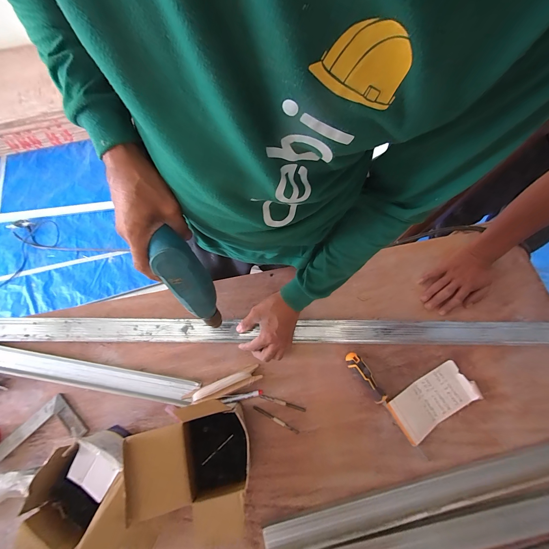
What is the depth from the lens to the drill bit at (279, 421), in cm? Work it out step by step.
Edge pixels: (253, 405), (298, 433)
Real size across the view ≈ 10.5 cm
Size in the image = √((298 − 253)² + (433 − 405)²) = 53 px
Focal length ≈ 250 px
Depth = focal length × real size / size in the image = 250 × 10.5 / 53 = 49.5 cm
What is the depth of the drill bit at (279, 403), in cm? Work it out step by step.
Edge pixels: (259, 395), (306, 410)
Real size across the view ≈ 10.1 cm
Size in the image = √((306 − 259)² + (410 − 395)²) = 49 px
Depth = focal length × real size / size in the image = 250 × 10.1 / 49 = 51.5 cm
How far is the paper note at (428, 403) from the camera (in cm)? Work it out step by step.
Edge pixels: (403, 434), (475, 382)
Real size across the view ≈ 17.7 cm
Size in the image = √((475 − 403)² + (434 − 382)²) = 89 px
Depth = focal length × real size / size in the image = 250 × 17.7 / 89 = 49.7 cm
